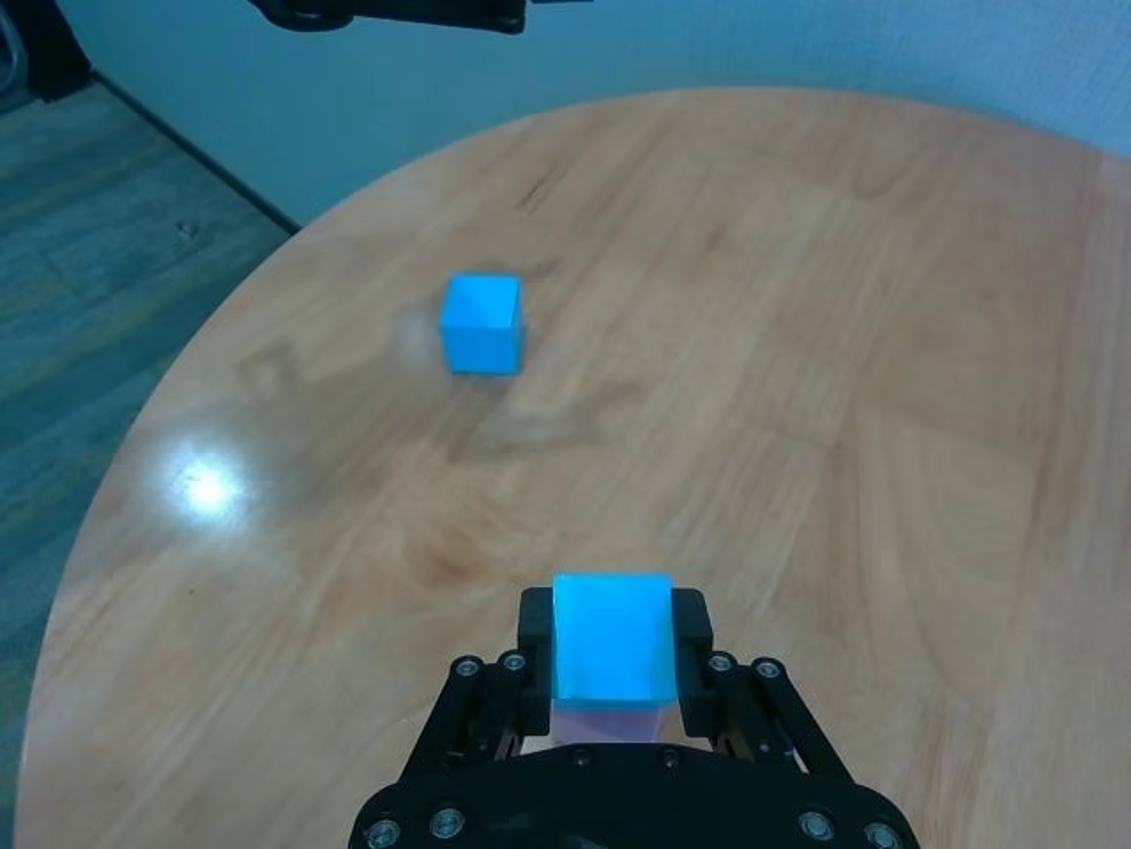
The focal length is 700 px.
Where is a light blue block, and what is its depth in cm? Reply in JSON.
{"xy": [481, 317], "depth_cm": 28.7}
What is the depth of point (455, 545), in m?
0.26
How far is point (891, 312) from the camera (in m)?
0.33
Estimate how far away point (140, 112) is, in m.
1.68
